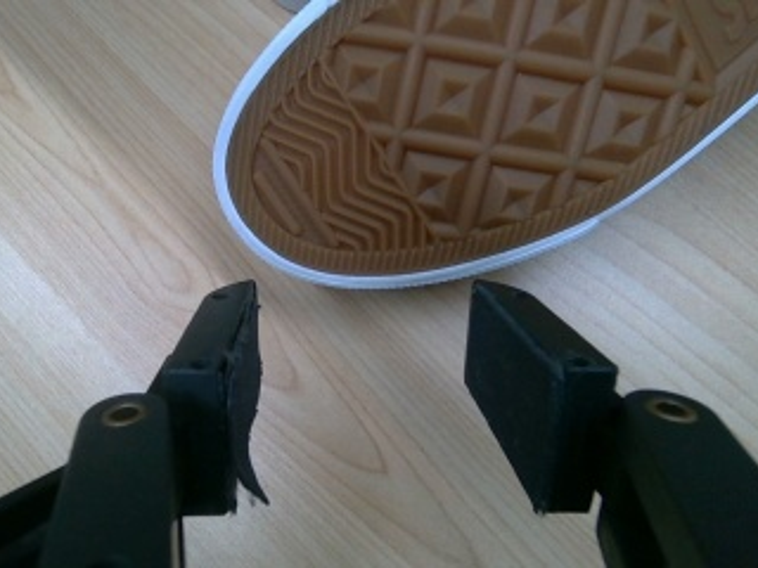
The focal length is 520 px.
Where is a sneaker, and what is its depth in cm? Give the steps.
Position in the image: (446, 128)
Endpoints: (216, 144), (707, 144)
Apparent size = 707 - 216 = 491 px
Actual size ≈ 13.4 cm
Depth = focal length · actual size / apparent size = 520 · 13.4 / 491 = 14.2 cm
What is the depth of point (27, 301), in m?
0.181
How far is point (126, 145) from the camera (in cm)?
19.1
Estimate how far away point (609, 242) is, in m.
0.176
